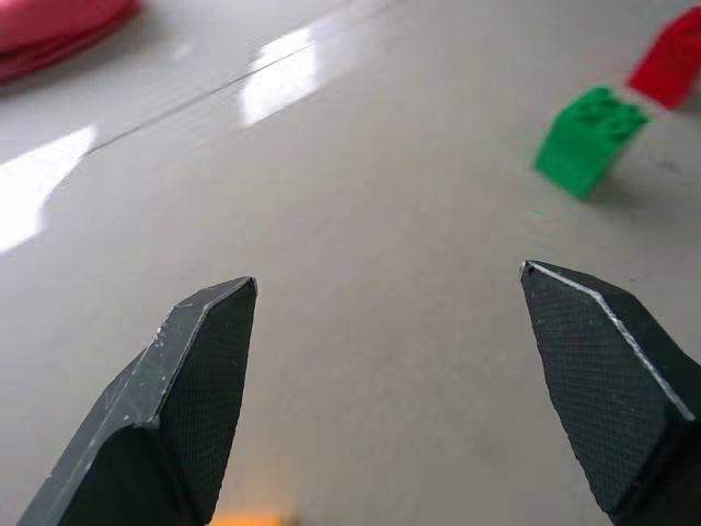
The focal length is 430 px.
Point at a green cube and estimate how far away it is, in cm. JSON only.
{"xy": [585, 137], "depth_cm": 19.2}
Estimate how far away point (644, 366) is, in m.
0.063
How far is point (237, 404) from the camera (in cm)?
8.4
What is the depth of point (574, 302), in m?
0.081
